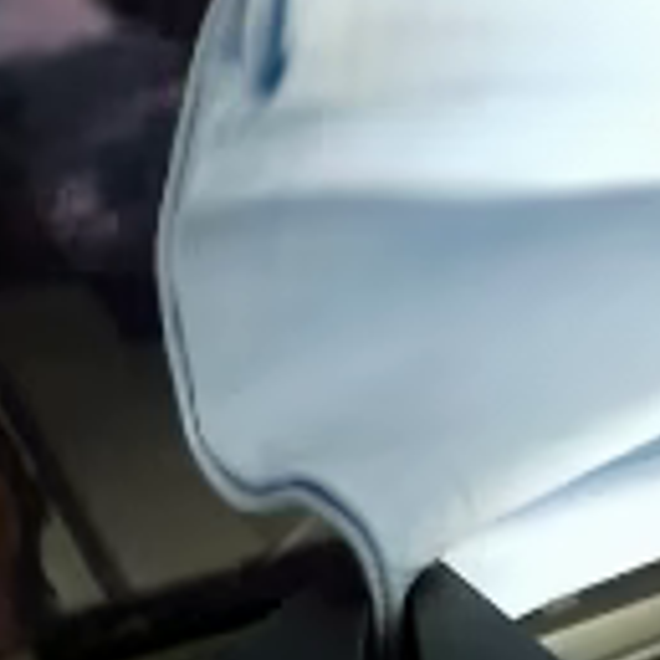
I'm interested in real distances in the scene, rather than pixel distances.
dist pixel (x=120, y=386) to pixel (x=23, y=483)?

2.7 centimetres

dist pixel (x=84, y=23) to pixel (x=53, y=560)?

12.0 centimetres

dist pixel (x=161, y=488) to pixel (x=181, y=560)?

2.7 centimetres

Pixel (x=84, y=23) closer than pixel (x=23, y=483)? Answer yes or no.

yes

distance camera pixel (x=53, y=560)

25.6 centimetres

Estimate the distance between the camera and pixel (x=191, y=125).

20.5 centimetres

Tell me how far into the scene pixel (x=120, y=386) sits, measured from the camera.

23.5 centimetres

Looking at this photo, what's the depth of pixel (x=161, y=488)?

26.0 centimetres

